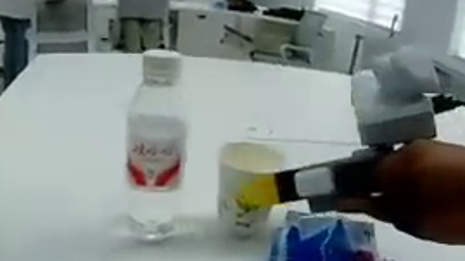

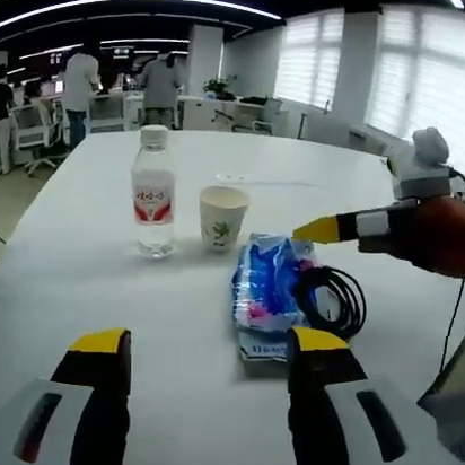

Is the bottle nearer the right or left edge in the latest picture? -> Left.
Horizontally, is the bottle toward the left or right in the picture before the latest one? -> Left.
